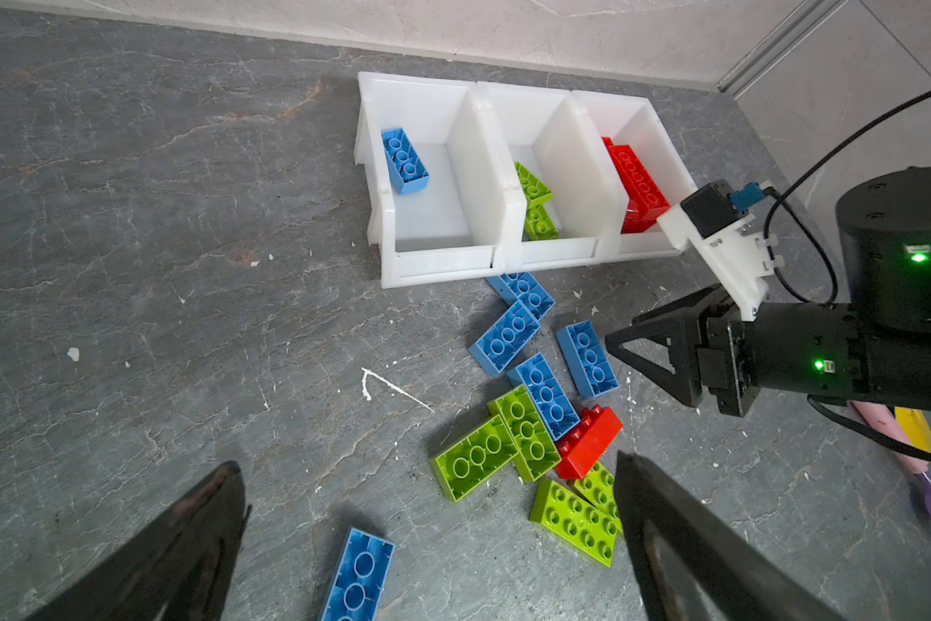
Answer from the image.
Q1. In a copy of this image mirrored top-to-bottom, is the blue brick at (354, 592) to the right or left of the red lego at (586, 440)?
A1. left

Q2. If a robot sorting these two by position mixed up its rule and ordered them left-to-right instead of right-to-left, which comes first, the blue brick at (354, 592) or the red lego at (586, 440)?
A2. the blue brick

